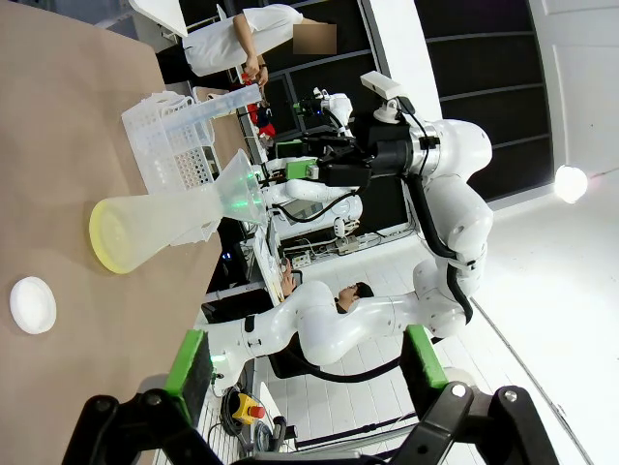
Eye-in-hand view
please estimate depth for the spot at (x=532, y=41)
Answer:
Estimated at 4017 millimetres.
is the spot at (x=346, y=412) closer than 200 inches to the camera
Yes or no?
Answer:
Yes
